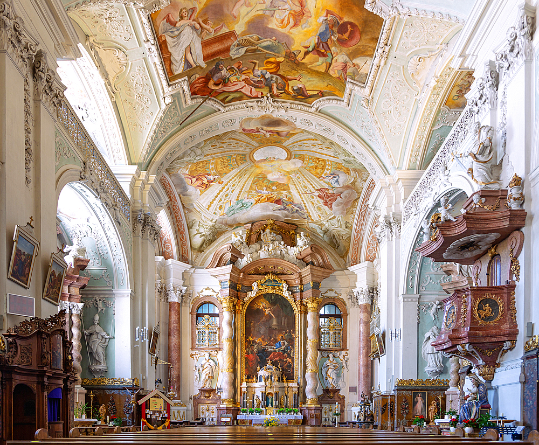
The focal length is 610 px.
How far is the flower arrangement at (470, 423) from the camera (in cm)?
915.6
